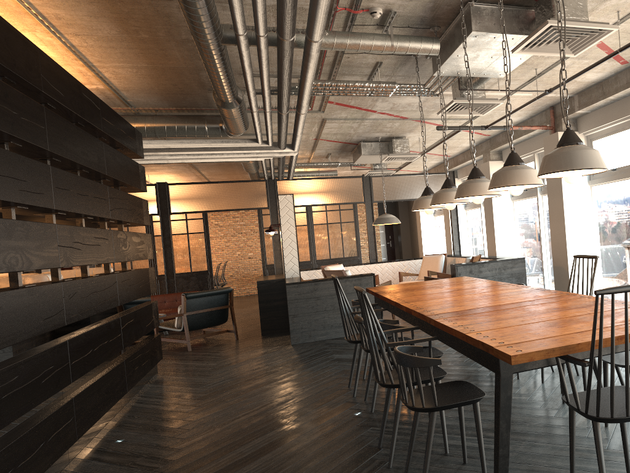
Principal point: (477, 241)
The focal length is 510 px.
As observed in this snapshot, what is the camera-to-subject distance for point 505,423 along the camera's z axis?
233 cm

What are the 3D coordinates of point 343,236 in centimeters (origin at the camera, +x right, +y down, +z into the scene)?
(-318, -13, 1218)

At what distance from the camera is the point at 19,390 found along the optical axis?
275cm

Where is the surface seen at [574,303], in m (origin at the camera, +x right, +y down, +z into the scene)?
(0.62, 0.40, 3.27)

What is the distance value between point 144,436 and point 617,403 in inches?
137

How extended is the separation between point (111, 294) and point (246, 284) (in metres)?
11.0

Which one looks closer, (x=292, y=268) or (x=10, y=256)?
(x=10, y=256)

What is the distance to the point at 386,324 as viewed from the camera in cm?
347

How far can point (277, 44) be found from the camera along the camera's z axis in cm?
362

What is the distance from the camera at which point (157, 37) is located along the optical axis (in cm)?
418

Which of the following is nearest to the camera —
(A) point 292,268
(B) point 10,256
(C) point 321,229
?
(B) point 10,256

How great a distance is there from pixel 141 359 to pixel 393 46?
12.8 ft

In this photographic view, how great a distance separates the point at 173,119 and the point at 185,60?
5.66 feet

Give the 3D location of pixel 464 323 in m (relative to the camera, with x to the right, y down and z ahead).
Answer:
(-0.07, 0.46, 2.90)

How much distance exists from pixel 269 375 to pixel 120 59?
3262 mm

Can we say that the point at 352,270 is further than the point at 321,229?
No

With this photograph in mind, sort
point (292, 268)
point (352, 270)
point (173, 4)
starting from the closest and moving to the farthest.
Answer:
1. point (173, 4)
2. point (292, 268)
3. point (352, 270)

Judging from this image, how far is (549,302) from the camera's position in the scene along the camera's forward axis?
3.44 m

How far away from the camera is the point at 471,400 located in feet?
8.40

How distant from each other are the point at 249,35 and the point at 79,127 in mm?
1536

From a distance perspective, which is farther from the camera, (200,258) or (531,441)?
(200,258)

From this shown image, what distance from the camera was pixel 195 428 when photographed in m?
3.85

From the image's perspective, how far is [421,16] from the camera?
4218mm
